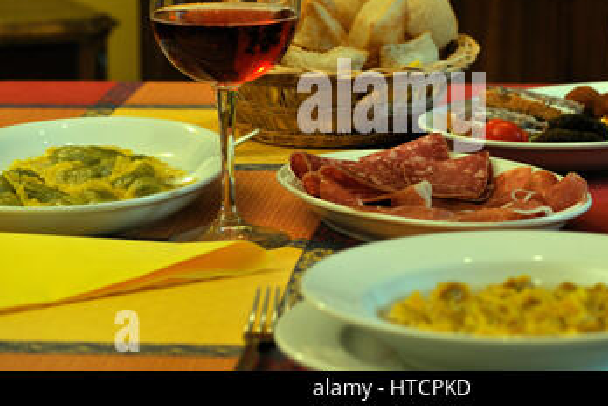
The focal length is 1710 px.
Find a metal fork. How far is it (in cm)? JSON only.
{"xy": [261, 326], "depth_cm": 92.9}
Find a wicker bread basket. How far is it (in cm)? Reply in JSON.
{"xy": [285, 104], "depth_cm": 139.4}
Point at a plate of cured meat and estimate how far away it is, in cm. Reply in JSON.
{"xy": [432, 189], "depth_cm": 115.3}
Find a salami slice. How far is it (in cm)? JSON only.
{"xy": [413, 151], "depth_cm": 121.2}
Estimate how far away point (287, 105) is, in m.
1.393
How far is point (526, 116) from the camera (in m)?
1.390
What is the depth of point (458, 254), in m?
0.960
